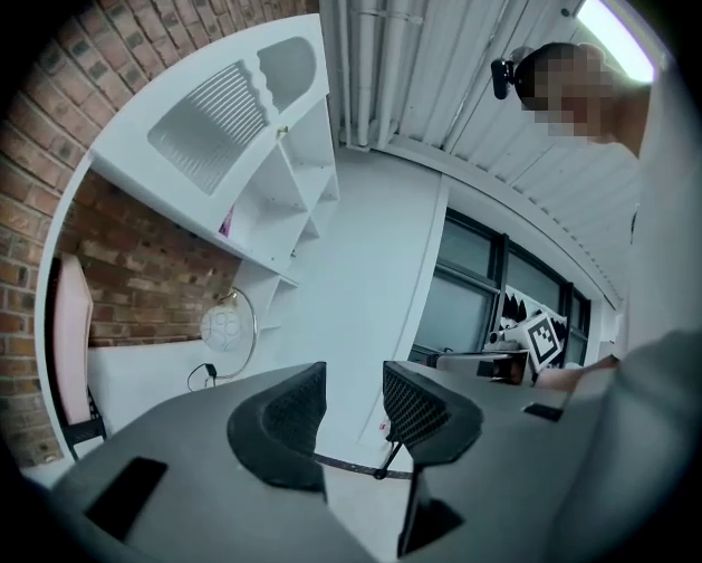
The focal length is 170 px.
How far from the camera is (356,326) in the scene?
1.096 meters

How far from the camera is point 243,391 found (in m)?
0.065

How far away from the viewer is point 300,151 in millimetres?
747

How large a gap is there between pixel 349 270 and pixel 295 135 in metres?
0.865

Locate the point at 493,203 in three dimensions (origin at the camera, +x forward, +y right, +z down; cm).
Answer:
(135.2, 149.6, -81.5)

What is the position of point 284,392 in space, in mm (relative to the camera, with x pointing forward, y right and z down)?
(69, -32, 53)

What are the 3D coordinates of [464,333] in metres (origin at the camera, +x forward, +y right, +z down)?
(1.443, 1.124, 0.518)

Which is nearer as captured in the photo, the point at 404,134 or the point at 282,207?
the point at 282,207

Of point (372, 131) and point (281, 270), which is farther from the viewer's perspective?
point (372, 131)

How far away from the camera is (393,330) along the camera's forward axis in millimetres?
1108

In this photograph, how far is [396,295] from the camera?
115.4 cm

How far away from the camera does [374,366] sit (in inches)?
41.57

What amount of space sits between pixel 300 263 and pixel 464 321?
1.591 meters

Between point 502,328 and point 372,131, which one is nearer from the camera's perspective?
point 372,131

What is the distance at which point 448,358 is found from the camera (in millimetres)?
197

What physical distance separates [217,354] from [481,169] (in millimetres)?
2609

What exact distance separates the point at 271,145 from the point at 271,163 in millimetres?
146

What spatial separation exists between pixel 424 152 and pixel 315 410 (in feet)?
6.340

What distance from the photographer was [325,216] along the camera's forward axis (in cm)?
106.2

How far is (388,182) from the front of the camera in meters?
1.353

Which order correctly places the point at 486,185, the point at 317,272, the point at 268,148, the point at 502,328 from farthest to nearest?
the point at 502,328, the point at 486,185, the point at 317,272, the point at 268,148

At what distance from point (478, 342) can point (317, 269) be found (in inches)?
67.21

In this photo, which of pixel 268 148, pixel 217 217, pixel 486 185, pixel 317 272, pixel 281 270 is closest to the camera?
pixel 217 217
